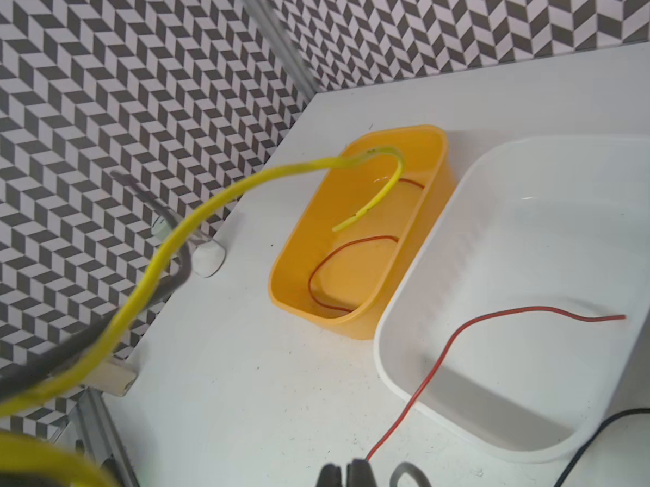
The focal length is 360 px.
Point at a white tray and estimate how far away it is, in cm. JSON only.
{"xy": [559, 225], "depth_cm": 34.9}
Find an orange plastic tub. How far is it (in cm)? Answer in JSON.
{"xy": [353, 283], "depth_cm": 47.0}
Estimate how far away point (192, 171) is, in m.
0.74
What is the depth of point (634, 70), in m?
0.41
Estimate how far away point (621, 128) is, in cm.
38.3
